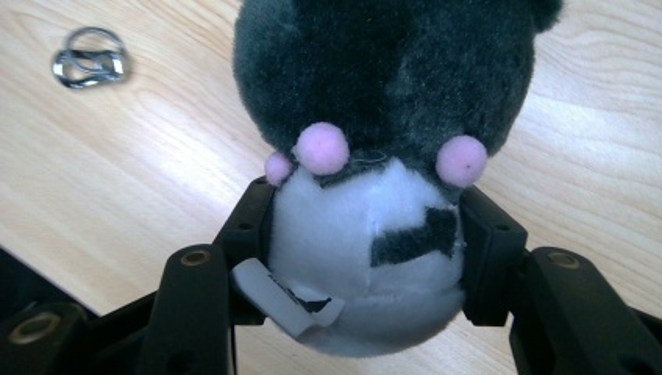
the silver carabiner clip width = 45 millimetres
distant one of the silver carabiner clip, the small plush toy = the silver carabiner clip
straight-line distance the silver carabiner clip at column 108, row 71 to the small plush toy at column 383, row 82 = 204 millimetres
